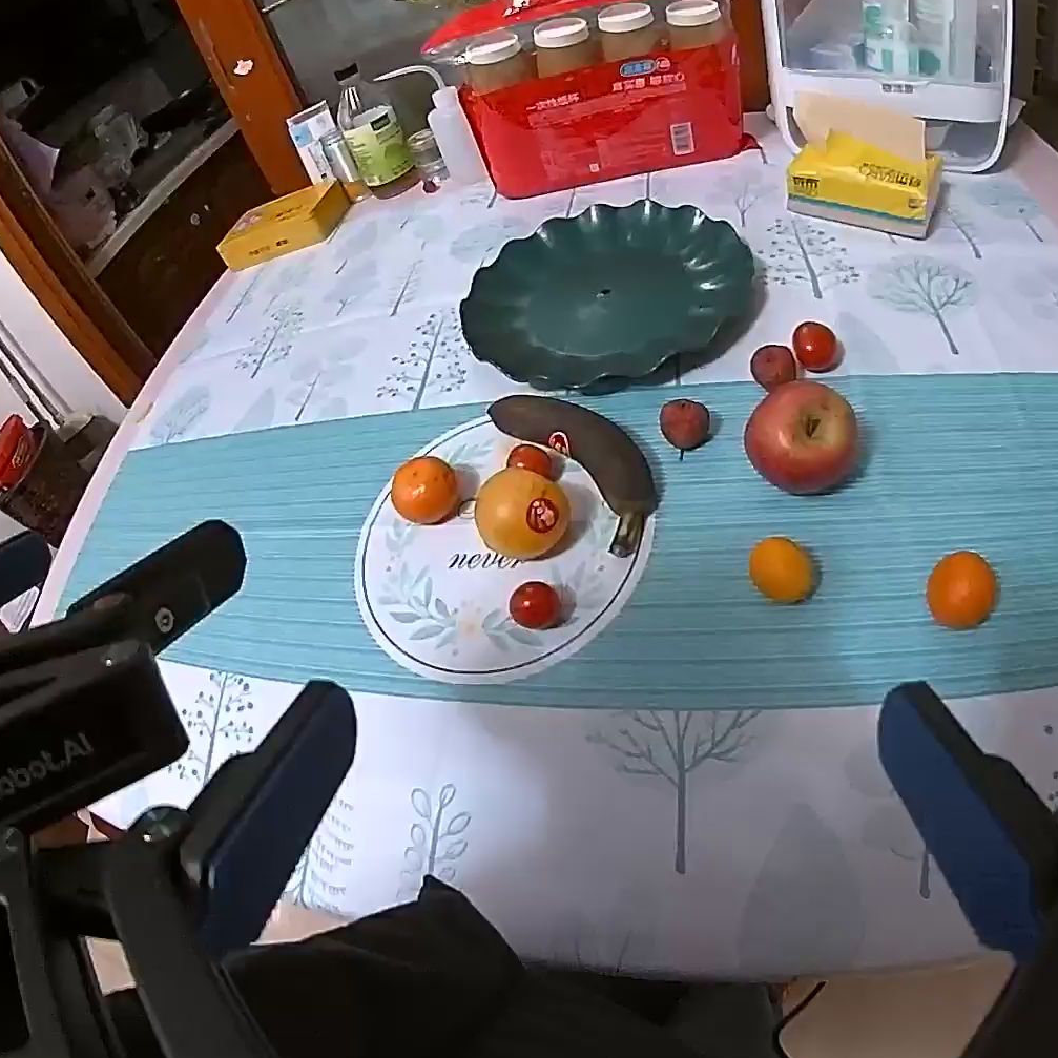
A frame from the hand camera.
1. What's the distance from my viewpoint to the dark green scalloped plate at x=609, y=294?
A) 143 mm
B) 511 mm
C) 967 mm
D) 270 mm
B)
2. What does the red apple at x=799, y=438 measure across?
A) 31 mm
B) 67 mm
B)
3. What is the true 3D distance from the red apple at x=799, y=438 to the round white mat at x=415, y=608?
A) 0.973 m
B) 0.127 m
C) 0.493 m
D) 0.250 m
D)
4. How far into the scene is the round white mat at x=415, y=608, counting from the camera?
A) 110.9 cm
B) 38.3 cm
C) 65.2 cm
B)
